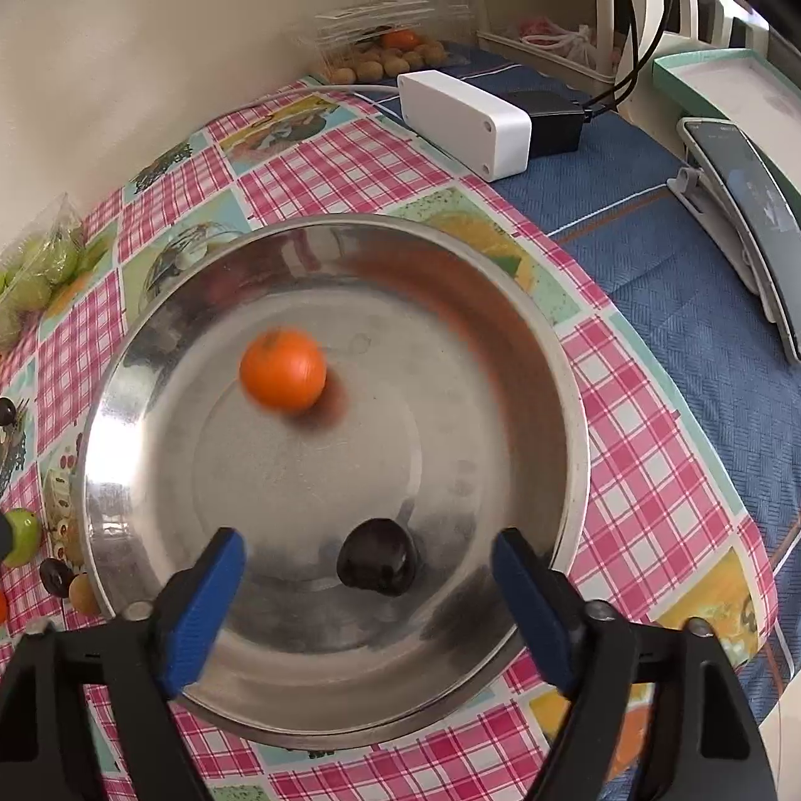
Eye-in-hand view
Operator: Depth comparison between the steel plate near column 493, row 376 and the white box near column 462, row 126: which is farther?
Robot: The white box
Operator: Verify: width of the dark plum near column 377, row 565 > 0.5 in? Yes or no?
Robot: Yes
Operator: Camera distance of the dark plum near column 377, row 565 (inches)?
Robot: 5.1 in
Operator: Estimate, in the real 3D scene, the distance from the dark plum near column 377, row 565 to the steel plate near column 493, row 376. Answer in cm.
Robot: 8.9 cm
